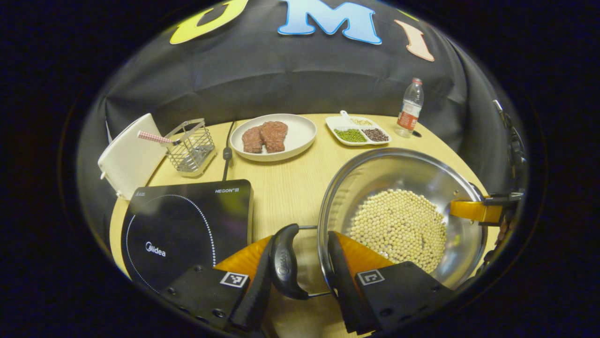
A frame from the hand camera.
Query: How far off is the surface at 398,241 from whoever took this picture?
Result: It's roughly 15.9 centimetres from the lens.
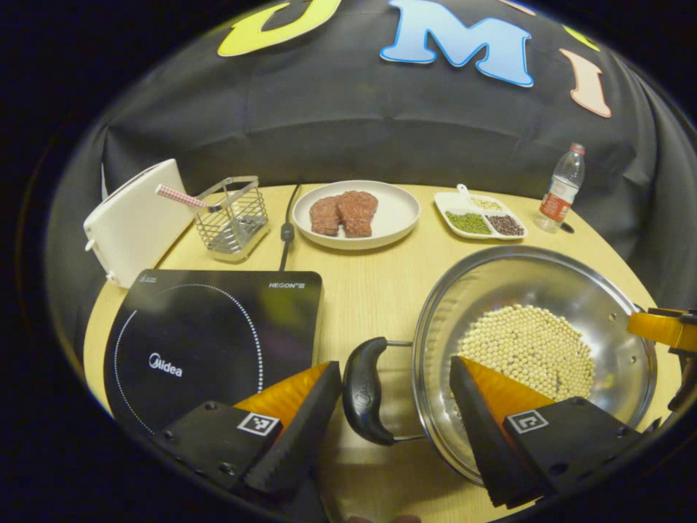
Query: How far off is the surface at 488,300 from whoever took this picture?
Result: It's roughly 21.1 centimetres from the lens.
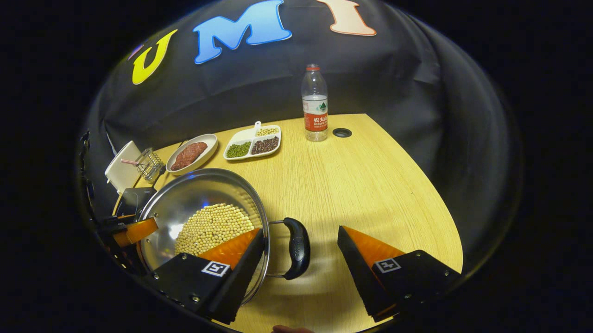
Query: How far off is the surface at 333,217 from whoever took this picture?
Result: It's roughly 21.5 centimetres from the lens.
